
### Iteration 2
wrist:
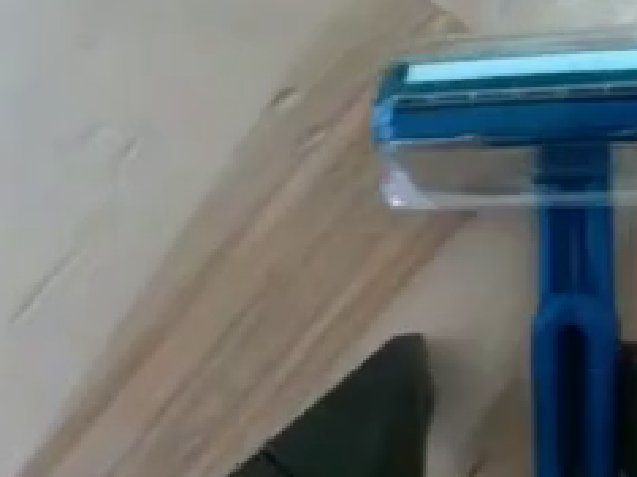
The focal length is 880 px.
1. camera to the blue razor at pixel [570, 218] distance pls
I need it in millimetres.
approximately 79 mm
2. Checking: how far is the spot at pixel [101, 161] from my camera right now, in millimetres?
approximately 90 mm

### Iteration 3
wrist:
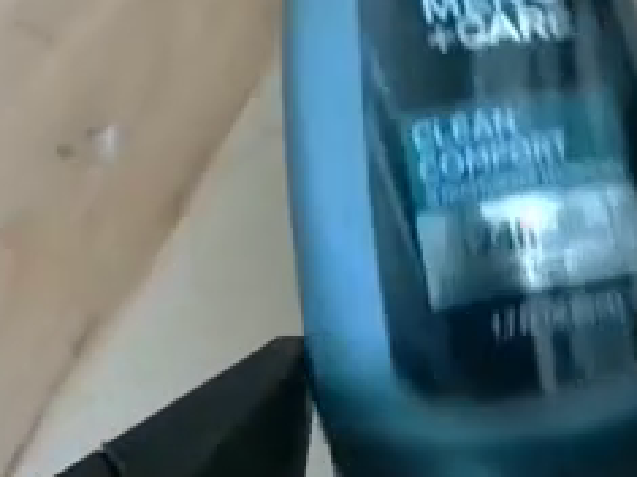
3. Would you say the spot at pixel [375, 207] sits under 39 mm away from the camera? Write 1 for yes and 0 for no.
0

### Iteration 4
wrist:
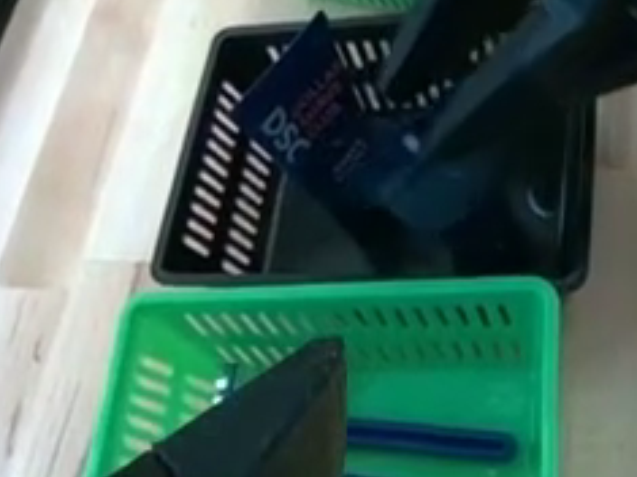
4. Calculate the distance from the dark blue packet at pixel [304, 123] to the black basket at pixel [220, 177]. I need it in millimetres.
approximately 70 mm
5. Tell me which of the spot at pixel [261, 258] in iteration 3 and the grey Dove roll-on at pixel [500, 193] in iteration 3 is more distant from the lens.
the spot at pixel [261, 258] in iteration 3
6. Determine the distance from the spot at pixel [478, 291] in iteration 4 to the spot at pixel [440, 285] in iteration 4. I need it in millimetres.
approximately 13 mm
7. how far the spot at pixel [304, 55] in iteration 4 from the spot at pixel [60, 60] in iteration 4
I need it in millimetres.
approximately 231 mm
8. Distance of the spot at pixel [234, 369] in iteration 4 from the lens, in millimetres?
approximately 338 mm
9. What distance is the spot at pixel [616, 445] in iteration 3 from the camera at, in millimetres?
approximately 85 mm
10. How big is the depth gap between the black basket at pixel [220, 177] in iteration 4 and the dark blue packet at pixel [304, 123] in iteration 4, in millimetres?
approximately 60 mm
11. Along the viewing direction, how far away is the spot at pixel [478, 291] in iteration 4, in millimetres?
approximately 271 mm
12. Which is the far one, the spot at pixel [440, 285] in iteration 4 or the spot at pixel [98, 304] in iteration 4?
the spot at pixel [98, 304] in iteration 4
